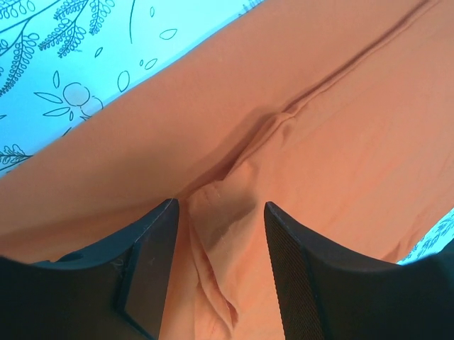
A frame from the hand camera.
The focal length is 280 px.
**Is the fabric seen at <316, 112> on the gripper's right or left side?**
Right.

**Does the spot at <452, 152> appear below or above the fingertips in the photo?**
Above.

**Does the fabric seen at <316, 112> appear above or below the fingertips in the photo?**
Above.

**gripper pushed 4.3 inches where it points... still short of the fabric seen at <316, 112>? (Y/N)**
N.

